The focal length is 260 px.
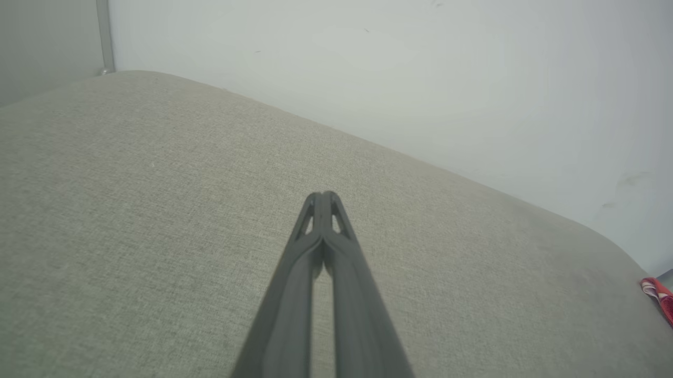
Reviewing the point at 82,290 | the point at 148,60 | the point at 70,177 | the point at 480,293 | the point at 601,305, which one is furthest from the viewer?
the point at 148,60

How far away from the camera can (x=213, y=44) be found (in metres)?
0.582

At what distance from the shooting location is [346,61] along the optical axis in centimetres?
57.4

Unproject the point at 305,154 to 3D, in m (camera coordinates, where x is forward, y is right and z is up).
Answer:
(0.356, -0.040, 0.034)

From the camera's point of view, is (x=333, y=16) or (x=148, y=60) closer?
(x=333, y=16)

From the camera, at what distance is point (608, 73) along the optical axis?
1.766ft

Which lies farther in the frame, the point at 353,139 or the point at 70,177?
the point at 353,139

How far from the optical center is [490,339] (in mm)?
223

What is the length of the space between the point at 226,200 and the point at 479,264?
28.3 centimetres

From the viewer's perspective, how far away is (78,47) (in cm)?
52.3

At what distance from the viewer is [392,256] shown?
0.843 feet

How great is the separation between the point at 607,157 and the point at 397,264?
77.2 centimetres

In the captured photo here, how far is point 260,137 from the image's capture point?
0.352 m

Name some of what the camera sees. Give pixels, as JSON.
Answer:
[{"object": "garment", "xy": [658, 294]}]

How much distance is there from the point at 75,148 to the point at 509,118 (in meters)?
0.771

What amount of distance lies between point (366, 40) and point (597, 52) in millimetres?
496

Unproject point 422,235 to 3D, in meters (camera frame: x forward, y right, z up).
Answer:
(0.298, 0.102, -0.066)

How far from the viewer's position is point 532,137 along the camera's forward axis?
2.066 ft
